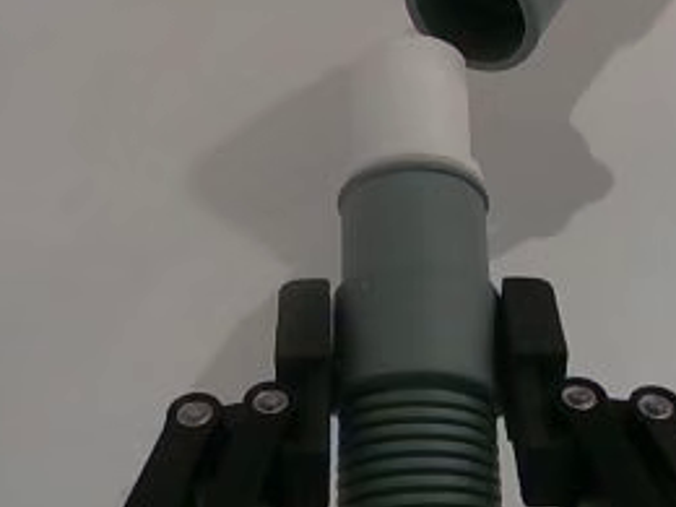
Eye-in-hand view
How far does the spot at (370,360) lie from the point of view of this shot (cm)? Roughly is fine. 15 centimetres
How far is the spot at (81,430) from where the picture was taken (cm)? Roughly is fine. 27 centimetres
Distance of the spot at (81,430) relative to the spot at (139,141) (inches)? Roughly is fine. 4 inches
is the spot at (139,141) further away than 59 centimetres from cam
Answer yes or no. no
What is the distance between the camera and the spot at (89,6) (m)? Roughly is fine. 0.38 metres
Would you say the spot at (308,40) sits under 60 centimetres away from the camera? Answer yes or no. yes
